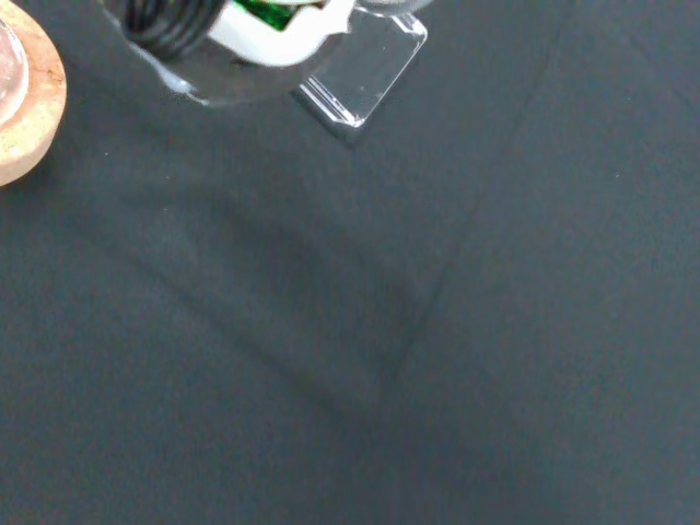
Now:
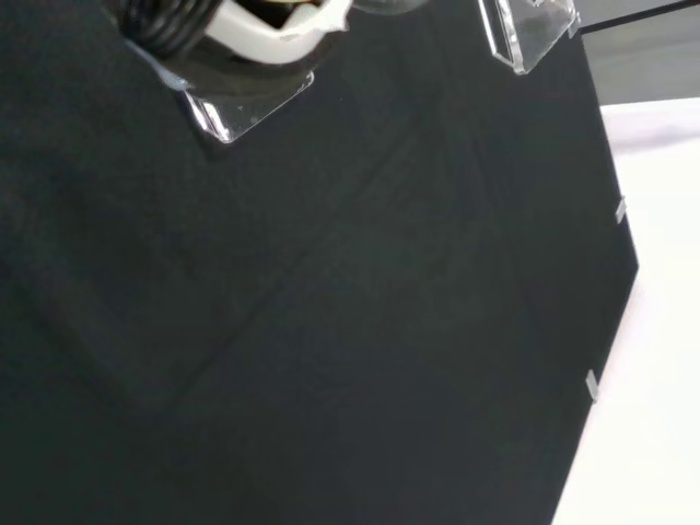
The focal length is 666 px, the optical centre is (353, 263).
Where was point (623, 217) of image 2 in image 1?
out of view
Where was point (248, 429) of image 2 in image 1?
[471, 399]
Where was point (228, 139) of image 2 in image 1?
[358, 122]
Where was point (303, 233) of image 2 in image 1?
[465, 190]
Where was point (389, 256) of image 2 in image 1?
[569, 187]
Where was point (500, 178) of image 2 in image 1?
[675, 66]
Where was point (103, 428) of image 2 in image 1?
[327, 426]
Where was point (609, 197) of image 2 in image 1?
out of view
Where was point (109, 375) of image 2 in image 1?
[317, 375]
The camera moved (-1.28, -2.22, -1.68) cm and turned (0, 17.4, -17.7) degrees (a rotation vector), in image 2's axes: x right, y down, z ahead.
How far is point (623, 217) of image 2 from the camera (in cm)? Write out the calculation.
In image 1: out of view, so can't triangulate
Depth ≈ 96.5 cm
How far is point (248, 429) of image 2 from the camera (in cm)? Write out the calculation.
In image 1: (471, 399)
Lens distortion: small
Without the rotation = (471, 399) rotated by (0, -17.4, 17.7) degrees = (223, 398)
Disparity in y = 398 - 429 = -31 px
Pixels from centre = 398 - 263 = 135 px
Depth = (focal length · move down - pixels from centre · move ahead) / disparity = (666 · (-2.22) - 135 · (-1.68)) / (-31) = (-1478.52 - (-226.8)) / (-31) = -1251.72 / (-31) = 40.4 cm
